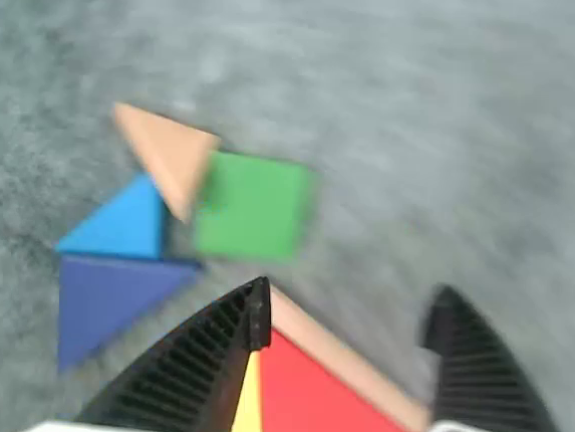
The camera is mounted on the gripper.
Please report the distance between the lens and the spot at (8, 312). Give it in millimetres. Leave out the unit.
170
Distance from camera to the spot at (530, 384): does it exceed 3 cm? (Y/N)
Y.
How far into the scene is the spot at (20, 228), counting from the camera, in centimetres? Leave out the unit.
16.2
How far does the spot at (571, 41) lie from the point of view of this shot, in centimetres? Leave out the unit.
15.9
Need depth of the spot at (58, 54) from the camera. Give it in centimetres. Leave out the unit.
14.9
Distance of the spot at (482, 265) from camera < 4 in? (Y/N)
N.
